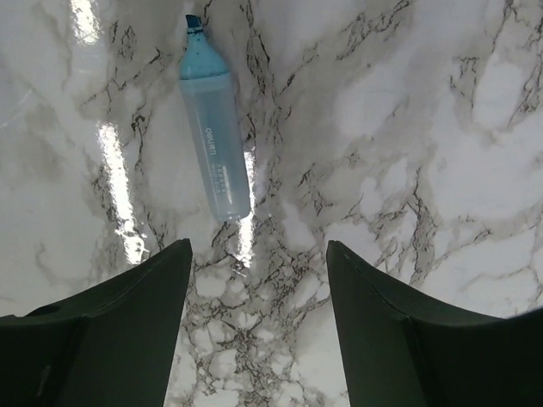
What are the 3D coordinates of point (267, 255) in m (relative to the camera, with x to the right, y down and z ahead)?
(-0.003, 0.035, 0.224)

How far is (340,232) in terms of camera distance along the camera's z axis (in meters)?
0.22

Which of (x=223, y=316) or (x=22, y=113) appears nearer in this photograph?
(x=22, y=113)

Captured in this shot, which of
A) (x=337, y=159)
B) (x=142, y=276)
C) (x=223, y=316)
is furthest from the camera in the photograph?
(x=223, y=316)

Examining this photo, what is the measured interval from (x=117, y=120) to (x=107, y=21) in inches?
1.75

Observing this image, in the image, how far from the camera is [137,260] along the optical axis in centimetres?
21.7

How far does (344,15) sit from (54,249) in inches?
8.30

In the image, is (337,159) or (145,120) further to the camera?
(337,159)

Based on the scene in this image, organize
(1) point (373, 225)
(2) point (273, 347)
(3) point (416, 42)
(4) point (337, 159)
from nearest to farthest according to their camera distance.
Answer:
(3) point (416, 42) < (4) point (337, 159) < (1) point (373, 225) < (2) point (273, 347)

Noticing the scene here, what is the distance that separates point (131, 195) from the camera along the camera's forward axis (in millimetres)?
193

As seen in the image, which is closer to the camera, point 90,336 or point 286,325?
point 90,336

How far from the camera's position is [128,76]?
160mm

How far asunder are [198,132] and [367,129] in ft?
0.30

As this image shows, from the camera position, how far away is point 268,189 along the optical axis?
0.20 metres

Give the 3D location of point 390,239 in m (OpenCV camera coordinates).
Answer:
(0.080, 0.024, 0.227)

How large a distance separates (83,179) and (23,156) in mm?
30

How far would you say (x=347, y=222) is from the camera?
216mm

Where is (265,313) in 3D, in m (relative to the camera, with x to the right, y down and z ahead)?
(-0.005, 0.083, 0.253)

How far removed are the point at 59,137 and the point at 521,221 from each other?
290 mm

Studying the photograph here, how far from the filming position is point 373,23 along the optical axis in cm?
15.8

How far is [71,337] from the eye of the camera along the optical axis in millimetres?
63

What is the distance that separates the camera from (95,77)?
0.16 meters

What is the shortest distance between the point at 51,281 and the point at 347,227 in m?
0.20
